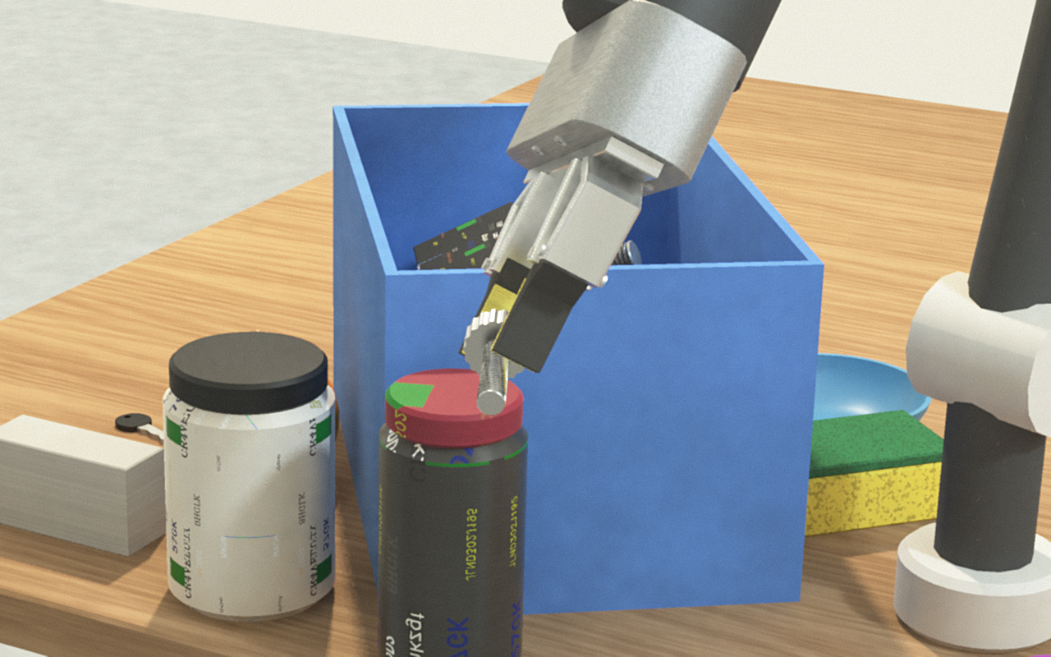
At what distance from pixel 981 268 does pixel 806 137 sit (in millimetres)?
893

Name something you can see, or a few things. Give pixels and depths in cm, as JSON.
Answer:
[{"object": "sponge", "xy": [872, 472], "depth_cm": 118.6}, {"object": "block", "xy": [81, 485], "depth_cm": 114.3}]

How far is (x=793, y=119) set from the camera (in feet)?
6.507

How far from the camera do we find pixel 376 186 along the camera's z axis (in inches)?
52.02

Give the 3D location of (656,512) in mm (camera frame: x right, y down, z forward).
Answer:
(61, 86, 1089)

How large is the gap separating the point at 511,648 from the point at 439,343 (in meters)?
0.139

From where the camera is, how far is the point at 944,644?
1076 mm

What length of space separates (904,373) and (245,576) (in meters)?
0.440

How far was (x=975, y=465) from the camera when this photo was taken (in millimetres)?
1058

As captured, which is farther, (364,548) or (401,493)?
(364,548)

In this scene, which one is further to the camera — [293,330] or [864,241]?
[864,241]

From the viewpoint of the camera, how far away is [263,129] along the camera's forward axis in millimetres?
5453

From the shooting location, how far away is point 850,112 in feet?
6.602

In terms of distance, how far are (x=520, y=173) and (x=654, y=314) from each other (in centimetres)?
29.5

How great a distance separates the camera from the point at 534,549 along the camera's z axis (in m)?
1.086

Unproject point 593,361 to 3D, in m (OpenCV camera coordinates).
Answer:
(0.031, 0.015, 1.058)

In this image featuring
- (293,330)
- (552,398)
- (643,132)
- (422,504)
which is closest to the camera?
(643,132)

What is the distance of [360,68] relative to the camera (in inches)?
238.04
